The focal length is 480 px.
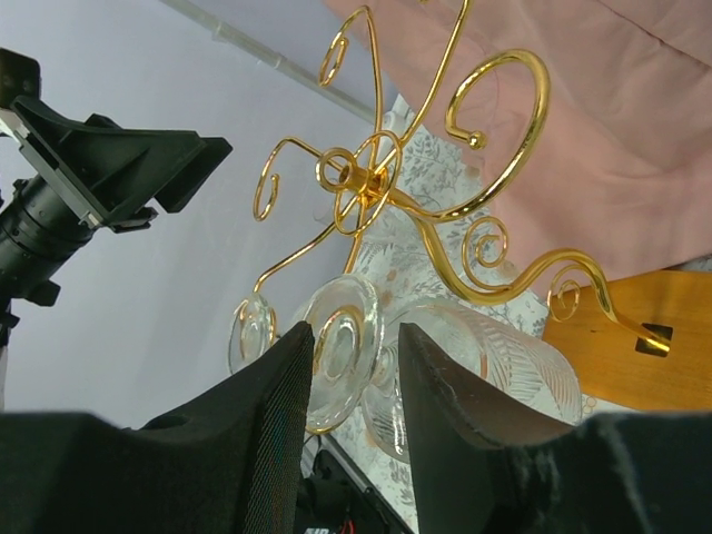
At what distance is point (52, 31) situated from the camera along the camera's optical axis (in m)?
0.667

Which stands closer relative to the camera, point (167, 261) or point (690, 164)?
point (690, 164)

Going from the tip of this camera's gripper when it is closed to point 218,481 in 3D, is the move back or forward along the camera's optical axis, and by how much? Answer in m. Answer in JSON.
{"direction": "back", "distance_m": 0.097}

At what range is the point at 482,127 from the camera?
1.842 ft

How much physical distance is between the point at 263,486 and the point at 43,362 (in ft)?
2.721

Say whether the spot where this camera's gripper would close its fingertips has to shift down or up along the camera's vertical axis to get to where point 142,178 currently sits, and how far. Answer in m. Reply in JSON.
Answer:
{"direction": "up", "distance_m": 0.082}

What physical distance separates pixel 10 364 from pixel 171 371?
235mm

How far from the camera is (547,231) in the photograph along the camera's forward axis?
1.532ft

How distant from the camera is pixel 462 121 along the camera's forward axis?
23.51 inches

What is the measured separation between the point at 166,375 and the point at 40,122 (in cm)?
59.3

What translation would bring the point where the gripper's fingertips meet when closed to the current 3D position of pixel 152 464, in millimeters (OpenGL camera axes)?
(-18, 3, 108)

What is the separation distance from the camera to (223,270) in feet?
2.766

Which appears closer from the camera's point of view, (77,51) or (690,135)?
(690,135)

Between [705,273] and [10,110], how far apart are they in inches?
21.18

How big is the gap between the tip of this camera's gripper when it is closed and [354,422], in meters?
0.610

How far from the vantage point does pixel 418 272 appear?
712 millimetres

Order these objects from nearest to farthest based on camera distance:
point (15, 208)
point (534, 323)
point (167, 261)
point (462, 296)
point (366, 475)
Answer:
point (462, 296)
point (15, 208)
point (534, 323)
point (366, 475)
point (167, 261)

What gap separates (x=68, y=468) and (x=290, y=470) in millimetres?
72

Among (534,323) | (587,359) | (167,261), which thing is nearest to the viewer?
(587,359)

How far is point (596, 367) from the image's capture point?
42.5 centimetres

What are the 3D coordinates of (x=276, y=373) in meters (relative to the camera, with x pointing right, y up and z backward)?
(-0.016, -0.022, -0.098)

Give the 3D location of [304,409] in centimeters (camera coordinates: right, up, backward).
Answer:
(-1.3, -3.5, -11.9)

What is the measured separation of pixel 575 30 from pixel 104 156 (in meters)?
0.311

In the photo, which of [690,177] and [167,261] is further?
[167,261]

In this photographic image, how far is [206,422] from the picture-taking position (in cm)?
7.1

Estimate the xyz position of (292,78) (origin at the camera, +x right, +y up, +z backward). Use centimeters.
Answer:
(-10.9, 32.2, -82.3)

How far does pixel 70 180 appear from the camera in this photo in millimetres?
323
